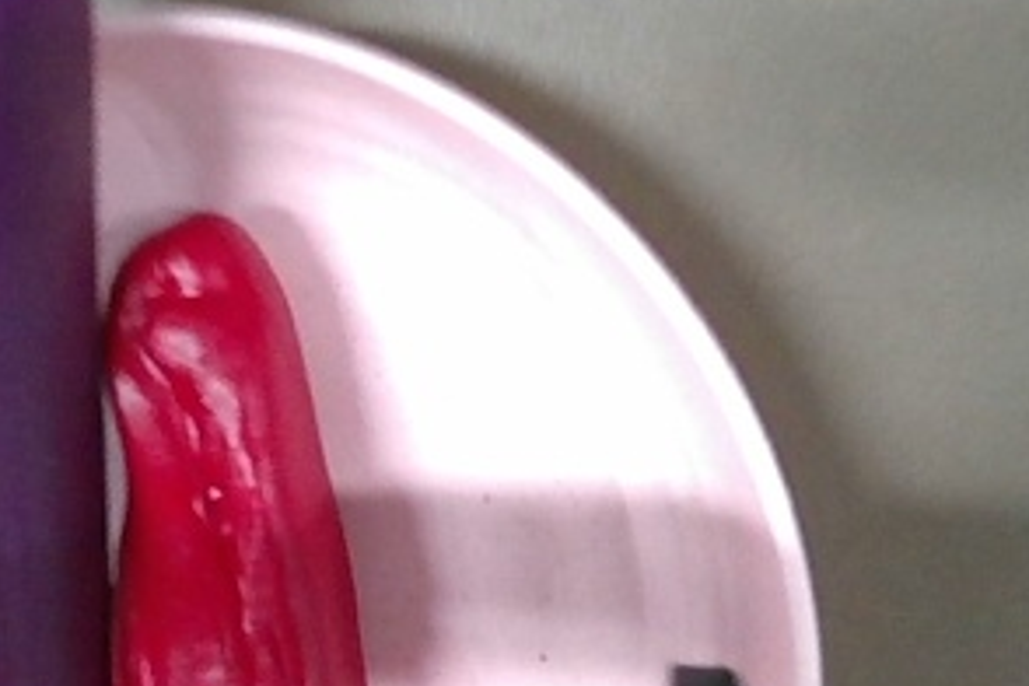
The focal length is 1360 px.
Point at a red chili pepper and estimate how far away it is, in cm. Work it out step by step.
Pixel: (239, 684)
Edges: (118, 683), (356, 626)
Span in the image = sqrt((356 - 118)^2 + (683 - 626)^2) = 245 px
Real span: about 3.7 cm
Distance = focal length * real span / span in the image = 1360 * 3.7 / 245 = 20.5 cm
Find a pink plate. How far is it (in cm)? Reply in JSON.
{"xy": [551, 463], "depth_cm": 21.1}
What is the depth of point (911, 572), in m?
0.205
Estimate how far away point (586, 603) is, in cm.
21.3
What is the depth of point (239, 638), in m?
0.202
